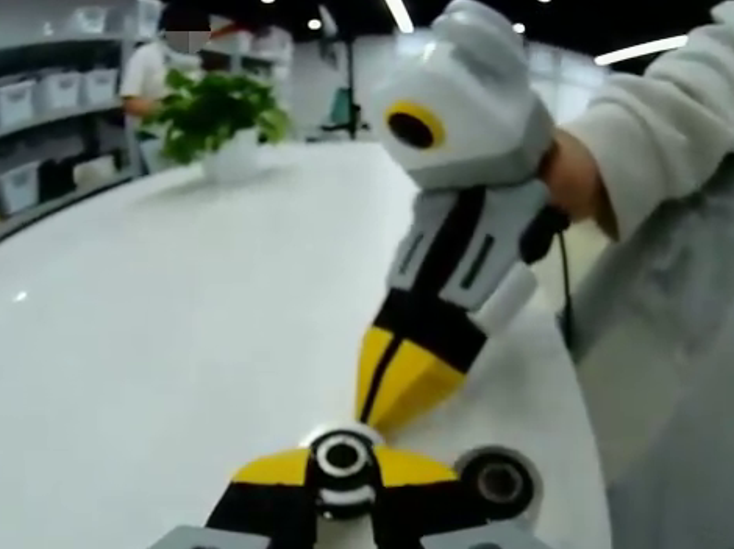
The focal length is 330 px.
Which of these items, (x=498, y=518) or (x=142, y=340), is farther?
(x=142, y=340)

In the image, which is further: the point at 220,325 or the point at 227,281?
the point at 227,281

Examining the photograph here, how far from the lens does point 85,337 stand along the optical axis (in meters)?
0.198

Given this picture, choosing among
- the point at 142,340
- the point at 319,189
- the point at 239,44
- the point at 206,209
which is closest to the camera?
the point at 142,340

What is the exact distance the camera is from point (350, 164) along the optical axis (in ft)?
3.131

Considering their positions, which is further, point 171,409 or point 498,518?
point 171,409

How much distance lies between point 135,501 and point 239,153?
0.749m

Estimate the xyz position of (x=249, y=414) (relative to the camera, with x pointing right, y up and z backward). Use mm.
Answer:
(-62, -75, -158)

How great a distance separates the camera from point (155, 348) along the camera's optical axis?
0.198 metres

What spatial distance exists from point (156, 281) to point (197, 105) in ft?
1.637

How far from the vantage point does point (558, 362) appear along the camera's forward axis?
199 millimetres

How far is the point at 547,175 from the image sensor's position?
14.6 cm

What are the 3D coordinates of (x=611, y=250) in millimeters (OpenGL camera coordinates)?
(203, 23, -220)

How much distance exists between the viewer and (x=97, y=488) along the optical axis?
0.096 m

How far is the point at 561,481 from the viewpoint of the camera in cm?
12.0

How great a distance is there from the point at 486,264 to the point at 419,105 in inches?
2.75

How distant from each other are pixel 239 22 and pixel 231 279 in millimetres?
4405

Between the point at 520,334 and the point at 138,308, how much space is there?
0.319 metres

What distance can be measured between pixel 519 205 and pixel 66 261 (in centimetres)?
55.2

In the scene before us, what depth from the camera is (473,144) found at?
12.4cm

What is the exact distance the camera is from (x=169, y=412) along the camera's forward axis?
0.151m

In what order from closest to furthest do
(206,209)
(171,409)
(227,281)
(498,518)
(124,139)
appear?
(498,518) < (171,409) < (227,281) < (206,209) < (124,139)

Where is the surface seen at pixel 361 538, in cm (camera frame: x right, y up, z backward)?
(0.1, -10.5, -10.2)
